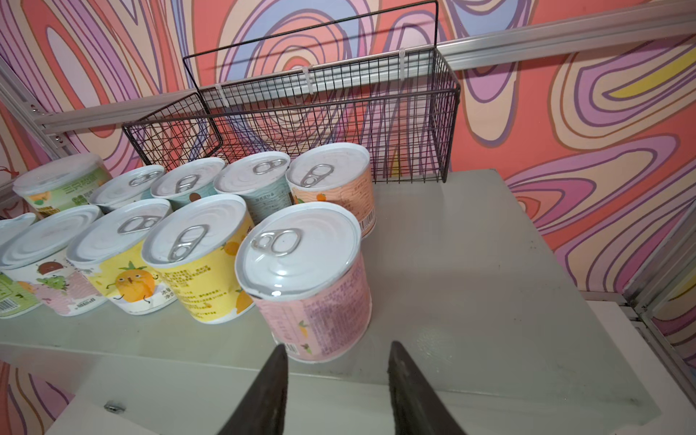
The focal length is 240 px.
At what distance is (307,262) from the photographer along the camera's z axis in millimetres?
127

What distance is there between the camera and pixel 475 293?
16.5 centimetres

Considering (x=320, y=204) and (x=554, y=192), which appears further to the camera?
(x=554, y=192)

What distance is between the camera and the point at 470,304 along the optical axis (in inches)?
6.29

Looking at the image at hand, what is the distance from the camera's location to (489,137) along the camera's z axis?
15.53 inches

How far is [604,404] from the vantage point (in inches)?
4.47

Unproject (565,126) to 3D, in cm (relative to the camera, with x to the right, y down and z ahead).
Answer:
(34.6, -12.5, 36.2)

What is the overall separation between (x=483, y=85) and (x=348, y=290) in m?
0.379

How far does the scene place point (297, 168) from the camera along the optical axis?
22.4 centimetres

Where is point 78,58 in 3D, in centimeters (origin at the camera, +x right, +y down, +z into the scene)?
(-47.5, -27.6, 45.3)

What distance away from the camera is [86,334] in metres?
0.201

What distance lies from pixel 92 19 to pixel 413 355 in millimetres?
658

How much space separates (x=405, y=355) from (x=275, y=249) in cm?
8.4

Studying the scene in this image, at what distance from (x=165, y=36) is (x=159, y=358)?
1.551ft

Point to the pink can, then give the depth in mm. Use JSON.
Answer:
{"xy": [308, 278], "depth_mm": 118}

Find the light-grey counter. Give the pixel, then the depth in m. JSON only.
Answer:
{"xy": [470, 282], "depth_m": 0.171}

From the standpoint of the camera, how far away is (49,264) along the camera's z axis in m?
0.191

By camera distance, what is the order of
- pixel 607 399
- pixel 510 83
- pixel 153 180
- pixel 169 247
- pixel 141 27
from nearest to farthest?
pixel 607 399, pixel 169 247, pixel 153 180, pixel 510 83, pixel 141 27

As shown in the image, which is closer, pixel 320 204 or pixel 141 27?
pixel 320 204
